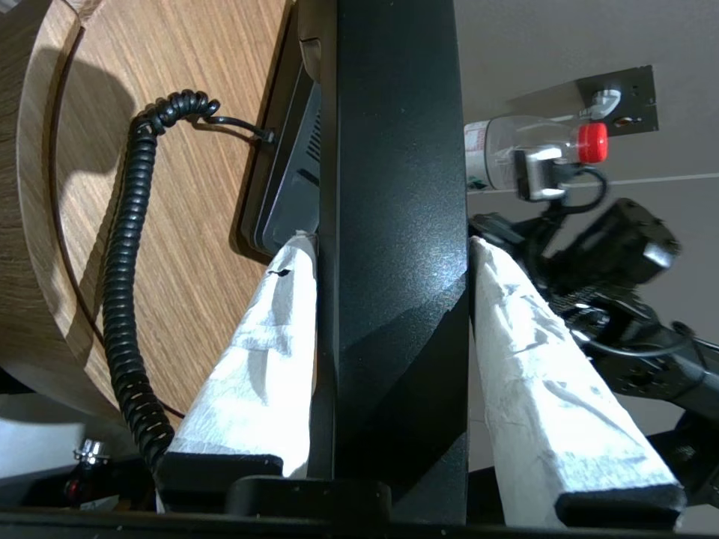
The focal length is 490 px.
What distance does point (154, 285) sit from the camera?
30.2 cm

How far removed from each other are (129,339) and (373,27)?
213 millimetres

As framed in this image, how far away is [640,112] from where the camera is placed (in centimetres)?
73.8

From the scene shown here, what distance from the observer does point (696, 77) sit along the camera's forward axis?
0.666 meters

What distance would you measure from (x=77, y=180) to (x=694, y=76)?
753 mm

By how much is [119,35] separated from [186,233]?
12.2 cm

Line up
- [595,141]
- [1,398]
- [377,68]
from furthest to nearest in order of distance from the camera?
[1,398]
[595,141]
[377,68]

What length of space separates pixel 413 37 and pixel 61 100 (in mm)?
216

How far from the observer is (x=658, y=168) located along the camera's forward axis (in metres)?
0.946

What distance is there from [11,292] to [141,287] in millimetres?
67

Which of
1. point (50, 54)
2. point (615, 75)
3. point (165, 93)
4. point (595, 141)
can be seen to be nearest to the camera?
point (50, 54)

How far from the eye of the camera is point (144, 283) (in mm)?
296

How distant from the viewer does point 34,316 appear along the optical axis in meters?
0.255

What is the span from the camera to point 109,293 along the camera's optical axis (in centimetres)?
26.3

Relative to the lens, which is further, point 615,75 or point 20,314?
point 615,75

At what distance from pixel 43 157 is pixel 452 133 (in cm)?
22.5

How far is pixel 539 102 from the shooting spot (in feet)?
2.457

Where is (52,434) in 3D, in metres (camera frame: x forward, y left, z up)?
(0.552, 0.357, -0.192)

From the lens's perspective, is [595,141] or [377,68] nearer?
[377,68]

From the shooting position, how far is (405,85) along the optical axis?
118mm

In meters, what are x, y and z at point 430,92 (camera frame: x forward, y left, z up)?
(0.118, -0.017, 0.043)

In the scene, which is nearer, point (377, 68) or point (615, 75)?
point (377, 68)

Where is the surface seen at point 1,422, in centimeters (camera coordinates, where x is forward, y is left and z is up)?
(51.5, 39.0, -16.7)
